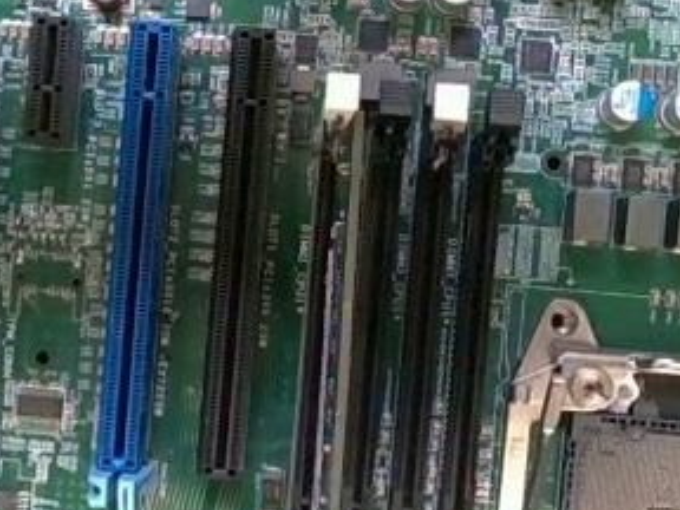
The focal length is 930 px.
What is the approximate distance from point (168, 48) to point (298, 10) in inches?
1.16

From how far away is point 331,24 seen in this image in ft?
0.640

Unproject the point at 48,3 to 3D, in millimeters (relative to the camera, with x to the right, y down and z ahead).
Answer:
(-61, -53, 192)

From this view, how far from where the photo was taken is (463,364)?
0.629ft

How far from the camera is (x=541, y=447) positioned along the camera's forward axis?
0.635 feet

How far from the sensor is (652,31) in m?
0.199

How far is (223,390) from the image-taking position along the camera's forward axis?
18.5 cm

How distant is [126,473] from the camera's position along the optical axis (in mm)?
180

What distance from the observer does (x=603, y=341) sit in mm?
196

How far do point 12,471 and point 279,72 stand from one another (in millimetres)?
101

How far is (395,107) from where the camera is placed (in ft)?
0.576

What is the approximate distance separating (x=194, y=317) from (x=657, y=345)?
0.313ft

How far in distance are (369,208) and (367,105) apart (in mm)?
21

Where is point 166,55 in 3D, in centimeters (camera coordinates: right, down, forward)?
(-3.5, -4.0, 18.4)

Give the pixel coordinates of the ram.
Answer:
(343, 329)
